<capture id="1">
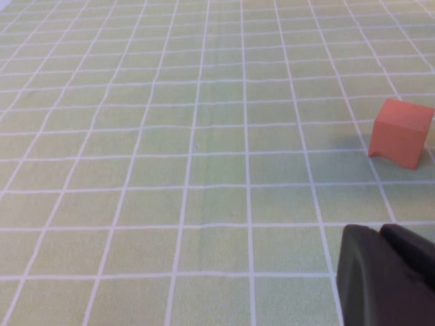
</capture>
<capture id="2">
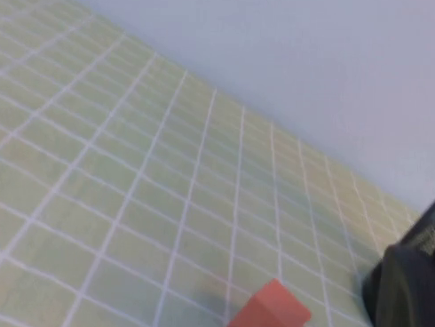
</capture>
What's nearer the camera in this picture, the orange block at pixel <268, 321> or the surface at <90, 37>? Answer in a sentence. Of the orange block at pixel <268, 321> and the surface at <90, 37>, the one in front from the camera's view is the orange block at pixel <268, 321>.
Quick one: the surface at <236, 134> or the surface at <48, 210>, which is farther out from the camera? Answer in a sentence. Of the surface at <48, 210> and the surface at <236, 134>, the camera is farther from the surface at <236, 134>.
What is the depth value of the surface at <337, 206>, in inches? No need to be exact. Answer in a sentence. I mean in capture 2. From where the picture was taken, the surface at <337, 206> is about 26 inches away.
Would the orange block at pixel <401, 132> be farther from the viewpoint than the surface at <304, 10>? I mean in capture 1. no
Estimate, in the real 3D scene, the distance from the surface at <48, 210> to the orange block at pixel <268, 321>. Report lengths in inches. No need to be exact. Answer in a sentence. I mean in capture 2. The surface at <48, 210> and the orange block at pixel <268, 321> sit about 6 inches from each other.
